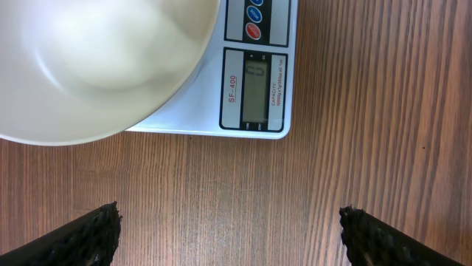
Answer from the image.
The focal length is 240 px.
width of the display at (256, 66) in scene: 1.9 centimetres
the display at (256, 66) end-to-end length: 5.2 centimetres
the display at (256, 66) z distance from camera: 20.2 centimetres
